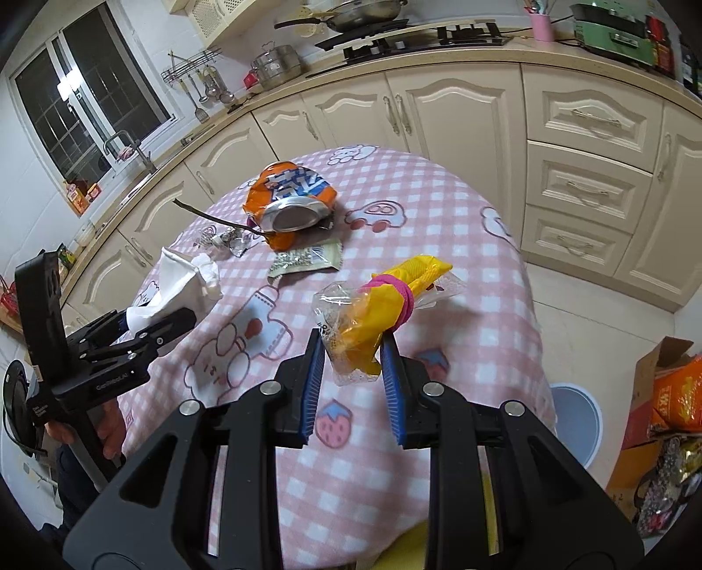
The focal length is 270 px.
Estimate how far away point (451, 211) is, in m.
0.232
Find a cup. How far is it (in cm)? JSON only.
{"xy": [184, 281], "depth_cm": 17.4}
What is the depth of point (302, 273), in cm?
25.2
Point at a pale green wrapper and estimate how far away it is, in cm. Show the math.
Position in the image: (307, 261)
Endpoints: (272, 263), (343, 253)
Apparent size = √((343 - 272)² + (263 - 253)²) = 72 px
Real size ≈ 6.6 cm
Distance from the camera = focal length × real size / apparent size = 270 × 6.6 / 72 = 24.8 cm
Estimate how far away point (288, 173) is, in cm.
26.9
